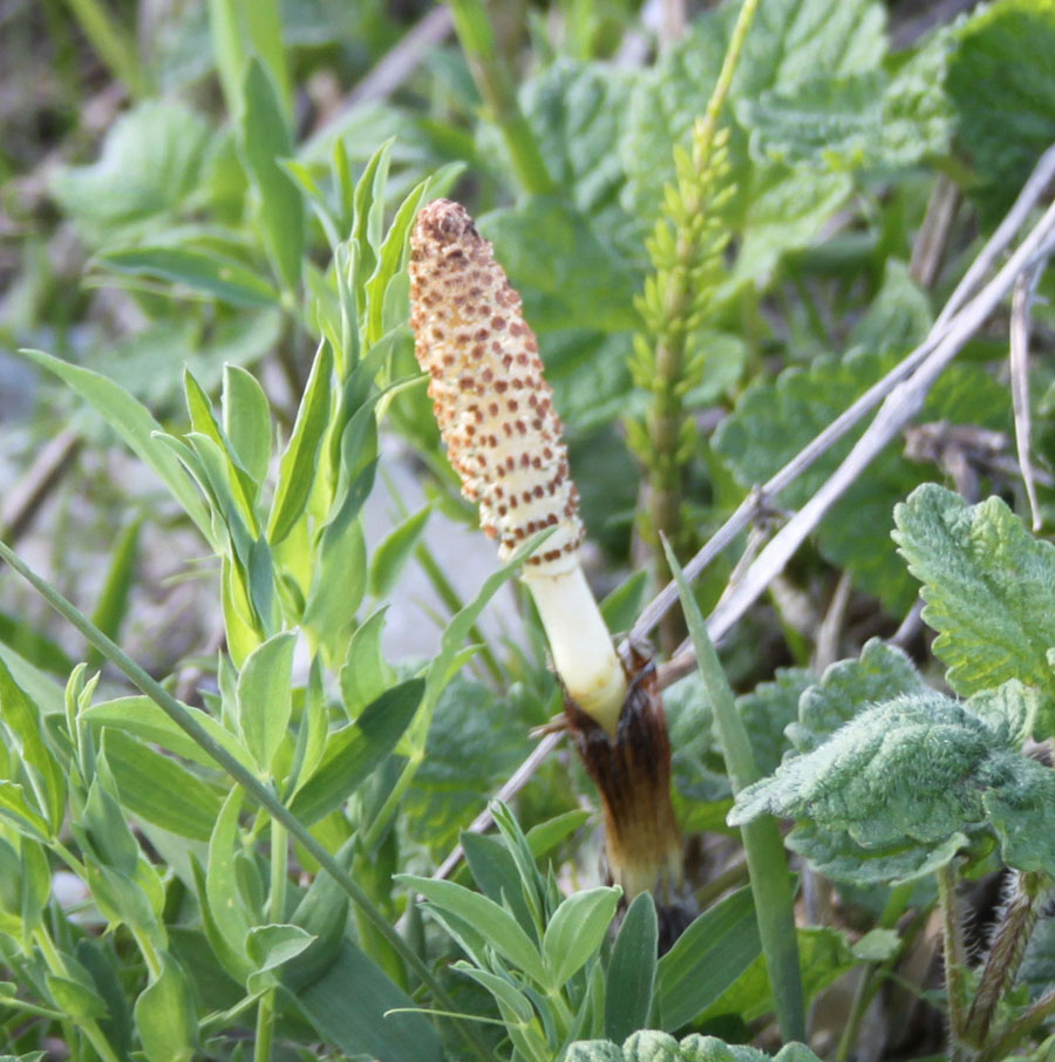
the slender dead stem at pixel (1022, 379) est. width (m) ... 0.003
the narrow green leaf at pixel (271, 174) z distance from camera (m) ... 0.392
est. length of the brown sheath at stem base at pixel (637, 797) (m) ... 0.040
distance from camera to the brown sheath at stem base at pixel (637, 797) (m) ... 0.285
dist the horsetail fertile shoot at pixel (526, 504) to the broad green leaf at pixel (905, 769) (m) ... 0.059
